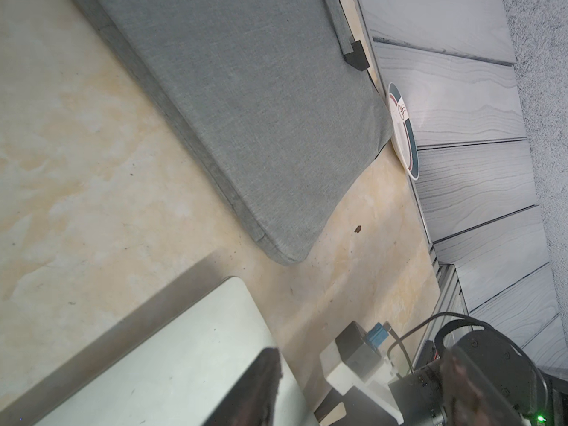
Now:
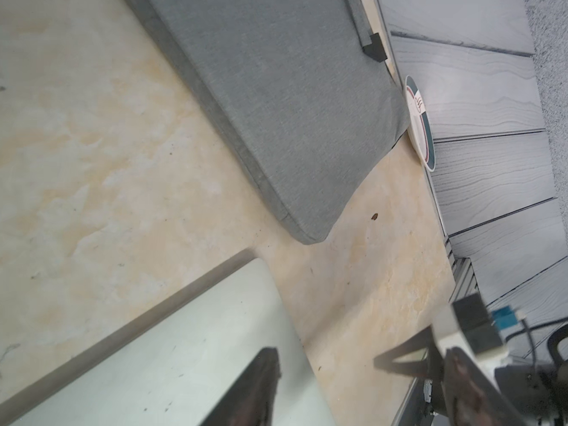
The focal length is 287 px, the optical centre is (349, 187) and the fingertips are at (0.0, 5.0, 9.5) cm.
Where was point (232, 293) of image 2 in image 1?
[204, 320]
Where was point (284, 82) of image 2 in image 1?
[260, 93]
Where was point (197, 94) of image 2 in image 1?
[161, 109]
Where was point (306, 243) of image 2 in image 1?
[285, 264]
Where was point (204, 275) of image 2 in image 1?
[169, 306]
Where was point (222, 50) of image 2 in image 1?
[189, 61]
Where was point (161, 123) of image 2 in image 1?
[120, 141]
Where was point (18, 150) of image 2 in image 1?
out of view
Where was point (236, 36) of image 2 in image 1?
[205, 46]
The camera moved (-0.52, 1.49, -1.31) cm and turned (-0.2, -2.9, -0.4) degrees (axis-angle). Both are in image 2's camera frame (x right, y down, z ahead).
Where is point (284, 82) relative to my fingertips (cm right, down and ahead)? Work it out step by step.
Match in image 1: (260, 93)
Lens distortion: small, but non-square pixels can throw off triangulation
Depth by eye ≈ 28.8 cm
Right of the camera ≈ -6.6 cm
Down from the camera ≈ -10.0 cm
Offset = (right, down, depth) - fingertips = (-6.6, -10.0, 28.8) - (0.0, 5.0, 9.5) = (-6.6, -15.0, 19.3) cm
Would closing now pinch that exact spot? no
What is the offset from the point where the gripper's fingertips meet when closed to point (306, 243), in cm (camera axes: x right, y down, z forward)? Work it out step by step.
Match in image 1: (285, 264)
Lens distortion: small, but non-square pixels can throw off triangulation
Depth by eye ≈ 30.3 cm
Right of the camera ≈ -4.6 cm
Down from the camera ≈ 5.5 cm
Offset = (right, down, depth) - fingertips = (-4.6, 5.5, 30.3) - (0.0, 5.0, 9.5) = (-4.6, 0.5, 20.8) cm
Would closing now pinch that exact spot? no
